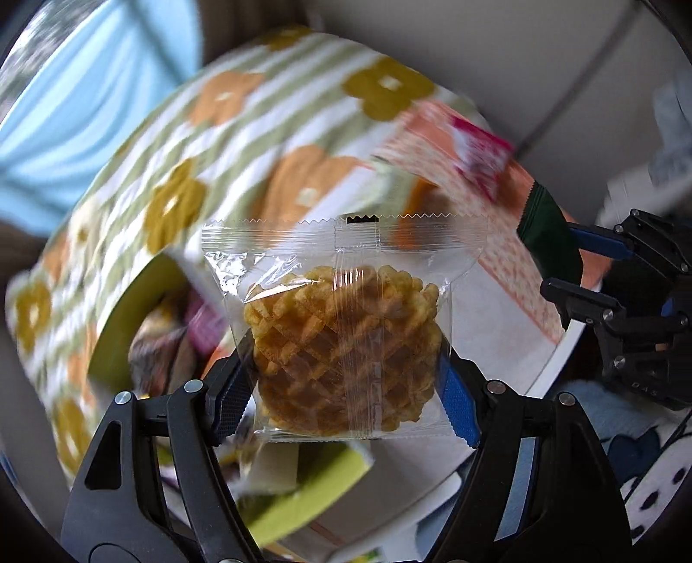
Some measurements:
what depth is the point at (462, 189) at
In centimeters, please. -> 38.9
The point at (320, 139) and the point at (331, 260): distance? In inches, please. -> 25.5
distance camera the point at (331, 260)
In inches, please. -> 3.8
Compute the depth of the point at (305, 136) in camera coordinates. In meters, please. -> 0.655
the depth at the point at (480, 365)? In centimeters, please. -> 32.2
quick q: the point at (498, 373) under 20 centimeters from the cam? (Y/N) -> N.
